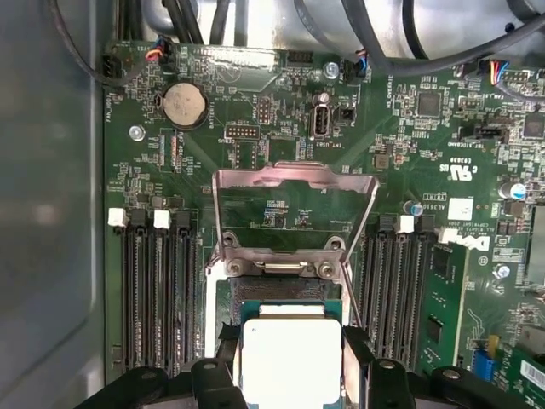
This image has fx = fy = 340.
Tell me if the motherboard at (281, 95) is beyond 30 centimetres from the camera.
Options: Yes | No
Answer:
No
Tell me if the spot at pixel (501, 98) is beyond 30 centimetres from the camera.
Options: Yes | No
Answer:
No
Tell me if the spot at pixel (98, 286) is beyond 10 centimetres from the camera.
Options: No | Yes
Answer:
Yes
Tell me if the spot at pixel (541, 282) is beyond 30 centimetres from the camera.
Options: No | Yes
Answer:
No
